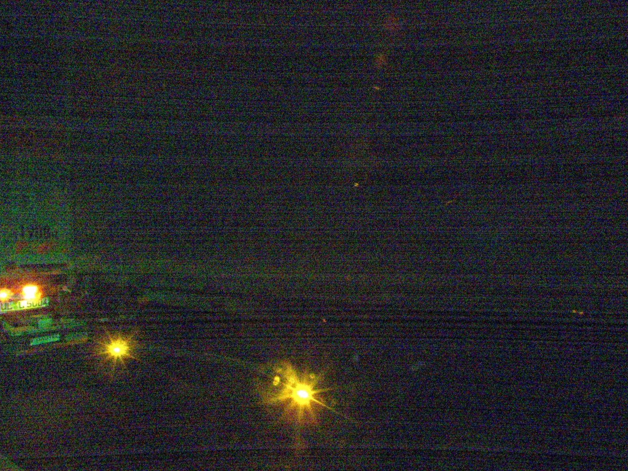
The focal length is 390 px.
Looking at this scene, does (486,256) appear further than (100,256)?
No

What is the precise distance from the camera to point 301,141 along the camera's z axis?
2.01m

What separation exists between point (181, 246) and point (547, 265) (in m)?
2.09

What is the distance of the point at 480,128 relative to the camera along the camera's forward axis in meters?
1.49

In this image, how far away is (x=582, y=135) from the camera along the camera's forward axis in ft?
4.08

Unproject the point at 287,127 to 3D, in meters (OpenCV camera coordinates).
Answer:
(-0.13, -0.54, 2.05)

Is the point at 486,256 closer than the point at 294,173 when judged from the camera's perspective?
Yes

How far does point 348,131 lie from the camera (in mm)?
1773

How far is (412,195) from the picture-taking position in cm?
168

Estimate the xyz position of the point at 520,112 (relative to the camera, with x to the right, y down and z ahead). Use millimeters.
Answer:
(750, -428, 1367)

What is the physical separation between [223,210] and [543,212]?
1.60 metres

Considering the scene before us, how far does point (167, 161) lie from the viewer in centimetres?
264

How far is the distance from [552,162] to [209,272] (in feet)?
5.81

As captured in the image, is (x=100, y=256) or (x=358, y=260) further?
(x=100, y=256)

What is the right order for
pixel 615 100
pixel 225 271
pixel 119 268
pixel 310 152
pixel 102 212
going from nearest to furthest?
pixel 615 100 → pixel 310 152 → pixel 225 271 → pixel 119 268 → pixel 102 212

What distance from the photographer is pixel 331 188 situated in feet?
6.06

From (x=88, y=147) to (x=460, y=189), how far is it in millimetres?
2977

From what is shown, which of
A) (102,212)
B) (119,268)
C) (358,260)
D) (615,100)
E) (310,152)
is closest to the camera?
(615,100)

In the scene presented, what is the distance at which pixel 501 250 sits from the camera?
1.38 m

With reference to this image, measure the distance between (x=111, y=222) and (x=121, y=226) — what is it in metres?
0.08

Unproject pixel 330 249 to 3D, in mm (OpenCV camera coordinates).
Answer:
(81, 63, 1863)

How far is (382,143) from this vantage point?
166cm

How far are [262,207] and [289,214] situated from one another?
15 cm
